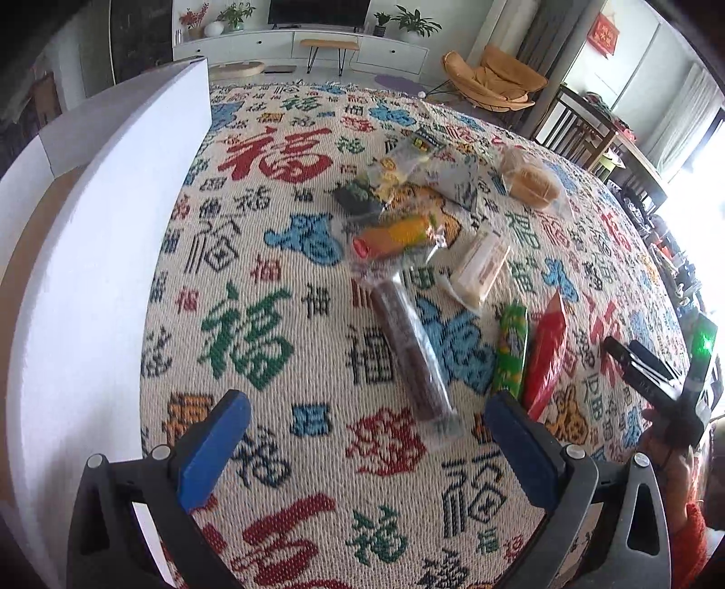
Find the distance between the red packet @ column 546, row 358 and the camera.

~0.171 m

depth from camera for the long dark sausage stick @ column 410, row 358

~0.166 m

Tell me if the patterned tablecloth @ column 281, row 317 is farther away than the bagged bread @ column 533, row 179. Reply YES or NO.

NO

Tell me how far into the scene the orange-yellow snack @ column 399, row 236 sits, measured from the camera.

~0.204 m

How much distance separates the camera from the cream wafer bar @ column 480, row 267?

~0.209 m

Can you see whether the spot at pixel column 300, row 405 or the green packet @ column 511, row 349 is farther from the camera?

The green packet @ column 511, row 349

